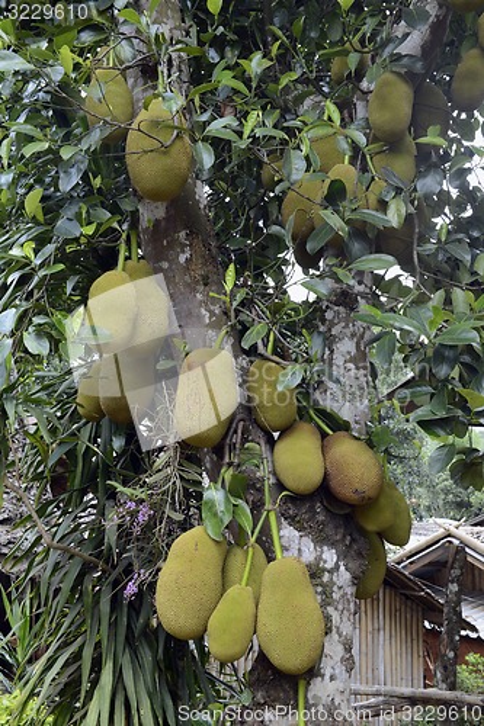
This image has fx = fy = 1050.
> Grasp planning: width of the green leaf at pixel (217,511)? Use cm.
The green leaf at pixel (217,511): about 9.9 cm.
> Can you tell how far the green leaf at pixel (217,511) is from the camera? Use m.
Depth: 3.406 m.
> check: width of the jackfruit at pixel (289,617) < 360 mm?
yes
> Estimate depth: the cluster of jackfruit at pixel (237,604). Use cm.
Depth: 328.6 cm.
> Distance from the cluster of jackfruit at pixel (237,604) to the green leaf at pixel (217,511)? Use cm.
30.8 cm or so.
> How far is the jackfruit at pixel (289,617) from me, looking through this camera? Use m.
That's 3.274 m.
